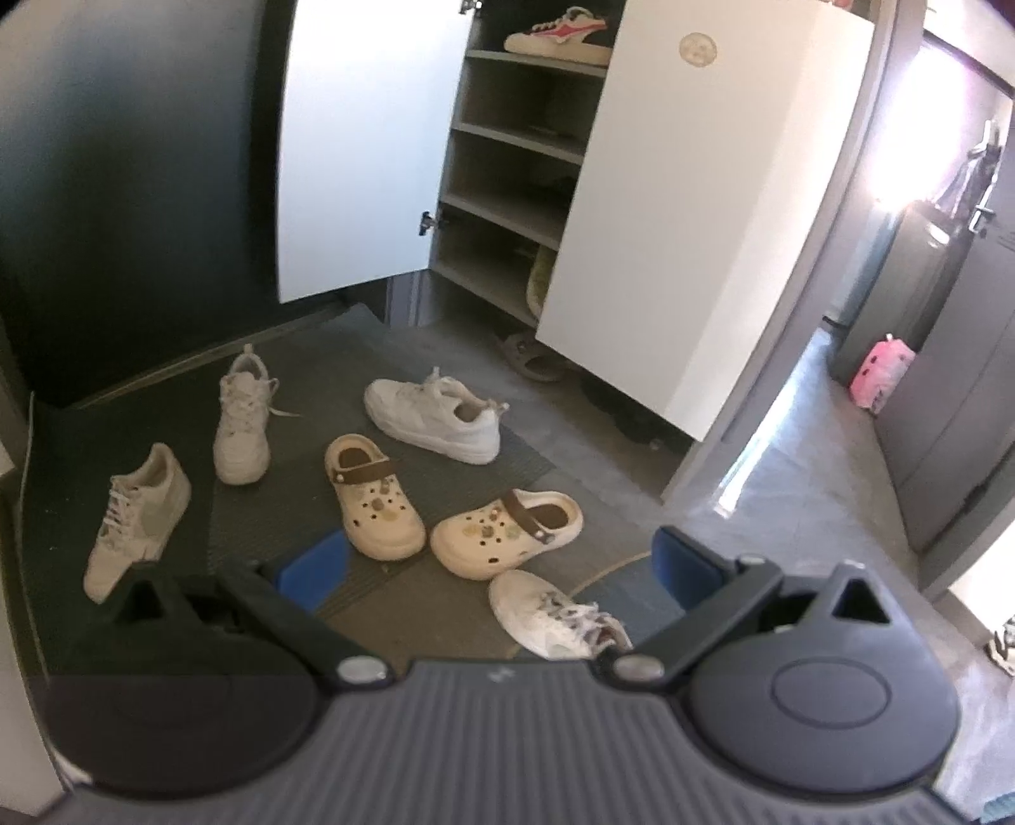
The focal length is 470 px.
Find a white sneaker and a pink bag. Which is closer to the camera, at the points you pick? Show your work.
White sneaker: pixel (435, 416), depth: about 85.3 cm
Pink bag: pixel (882, 375), depth: about 143.6 cm
Compare the depths: 85.3 < 143.6
Closer: white sneaker
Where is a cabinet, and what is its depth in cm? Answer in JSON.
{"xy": [521, 178], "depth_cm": 113.2}
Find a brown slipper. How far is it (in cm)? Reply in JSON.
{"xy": [530, 358], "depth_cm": 115.6}
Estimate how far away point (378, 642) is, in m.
0.59
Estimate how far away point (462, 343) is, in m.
1.20
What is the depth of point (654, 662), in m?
0.06
